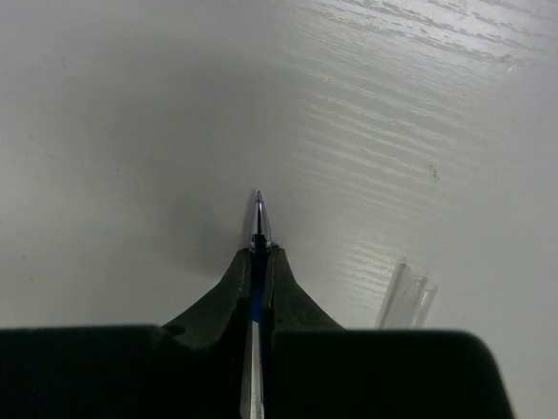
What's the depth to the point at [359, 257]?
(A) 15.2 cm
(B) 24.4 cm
A

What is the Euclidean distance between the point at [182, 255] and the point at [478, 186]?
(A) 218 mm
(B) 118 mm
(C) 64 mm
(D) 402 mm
B

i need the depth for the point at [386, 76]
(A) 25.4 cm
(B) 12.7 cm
B

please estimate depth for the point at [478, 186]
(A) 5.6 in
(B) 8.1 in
A

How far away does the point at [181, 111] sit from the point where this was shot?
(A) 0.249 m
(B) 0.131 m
B

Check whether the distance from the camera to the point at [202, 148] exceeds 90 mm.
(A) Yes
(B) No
A

